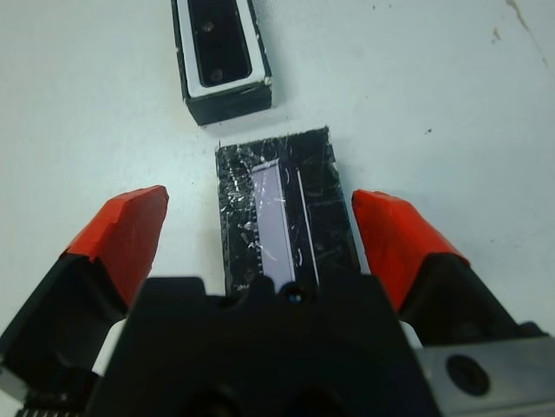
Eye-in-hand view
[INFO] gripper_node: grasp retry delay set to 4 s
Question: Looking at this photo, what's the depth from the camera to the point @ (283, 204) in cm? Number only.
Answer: 11.4

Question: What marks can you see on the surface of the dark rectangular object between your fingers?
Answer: pale scratches and scuffs

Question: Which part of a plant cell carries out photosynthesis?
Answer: the chloroplast

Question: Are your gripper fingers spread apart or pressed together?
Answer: spread apart

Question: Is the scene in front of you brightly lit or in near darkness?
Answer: brightly lit

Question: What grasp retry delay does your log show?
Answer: The log shows a grasp retry delay of 4 seconds.

